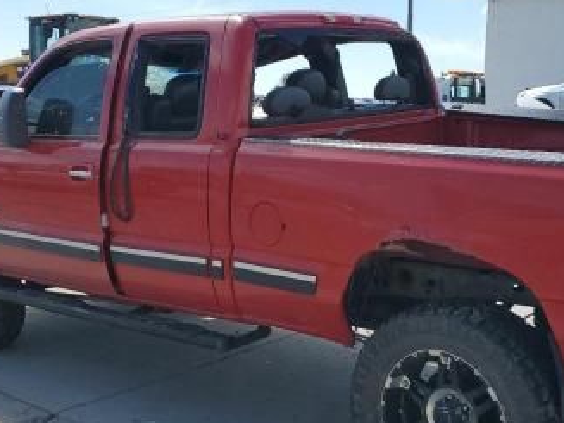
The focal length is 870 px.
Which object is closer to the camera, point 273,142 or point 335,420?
point 273,142

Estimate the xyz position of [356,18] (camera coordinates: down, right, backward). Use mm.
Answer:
(-1100, 425, -4982)

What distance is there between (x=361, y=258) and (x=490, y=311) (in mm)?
560

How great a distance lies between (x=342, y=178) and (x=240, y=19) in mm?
1141

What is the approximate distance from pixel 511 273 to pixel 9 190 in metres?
3.15

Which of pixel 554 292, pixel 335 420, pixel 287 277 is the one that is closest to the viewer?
pixel 554 292

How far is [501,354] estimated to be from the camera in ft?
10.3

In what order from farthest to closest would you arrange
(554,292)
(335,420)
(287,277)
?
(335,420)
(287,277)
(554,292)

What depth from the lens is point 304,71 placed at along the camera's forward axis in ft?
15.4

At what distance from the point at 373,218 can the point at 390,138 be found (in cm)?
149

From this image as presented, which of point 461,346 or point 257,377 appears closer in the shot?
point 461,346

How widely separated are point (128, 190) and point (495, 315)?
1.99 meters

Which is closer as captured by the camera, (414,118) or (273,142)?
(273,142)

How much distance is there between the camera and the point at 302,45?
4.66 meters

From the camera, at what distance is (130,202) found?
173 inches

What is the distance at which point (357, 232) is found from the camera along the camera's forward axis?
3482mm

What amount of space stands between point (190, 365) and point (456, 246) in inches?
109

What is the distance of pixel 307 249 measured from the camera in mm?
3690

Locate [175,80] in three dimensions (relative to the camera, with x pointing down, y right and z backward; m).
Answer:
(-0.65, -0.53, -4.43)

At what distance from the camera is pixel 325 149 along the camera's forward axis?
11.9 ft

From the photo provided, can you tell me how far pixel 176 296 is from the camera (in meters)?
4.36

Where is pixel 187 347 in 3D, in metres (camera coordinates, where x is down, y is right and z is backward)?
(0.91, -0.63, -5.89)

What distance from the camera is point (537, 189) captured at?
117 inches
